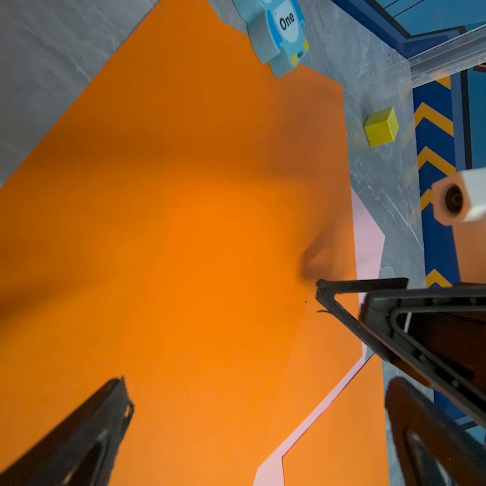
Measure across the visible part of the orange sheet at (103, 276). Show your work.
Real size ≈ 24.3 cm
Edge pixels: (1, 189), (288, 433)
Apparent size = √((288 - 1)² + (433 - 189)²) = 377 px
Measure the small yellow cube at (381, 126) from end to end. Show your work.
Real size ≈ 3.8 cm
Edge pixels: (377, 112), (386, 143)
Apparent size = √((386 - 377)² + (143 - 112)²) = 32 px
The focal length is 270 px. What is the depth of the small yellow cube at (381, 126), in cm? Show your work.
Depth = focal length · real size / apparent size = 270 · 3.8 / 32 = 32.1 cm
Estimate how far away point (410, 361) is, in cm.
13.3
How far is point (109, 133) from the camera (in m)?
0.13
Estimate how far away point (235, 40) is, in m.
0.19
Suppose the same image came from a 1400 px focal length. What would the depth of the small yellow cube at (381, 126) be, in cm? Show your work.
Depth = focal length · real size / apparent size = 1400 · 3.8 / 32 = 166.2 cm
